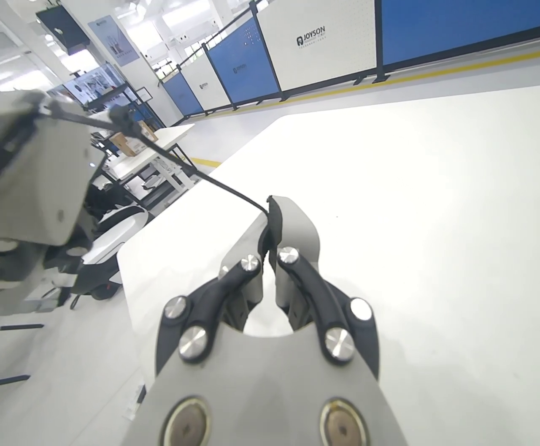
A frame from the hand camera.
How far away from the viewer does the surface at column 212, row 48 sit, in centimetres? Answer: 278 cm
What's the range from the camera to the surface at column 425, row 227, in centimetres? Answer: 20 cm
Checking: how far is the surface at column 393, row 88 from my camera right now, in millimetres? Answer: 1729 mm
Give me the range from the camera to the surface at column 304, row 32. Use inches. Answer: 78 in
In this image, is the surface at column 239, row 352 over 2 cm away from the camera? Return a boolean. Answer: True
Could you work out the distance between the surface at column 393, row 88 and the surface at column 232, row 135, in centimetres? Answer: 200 cm
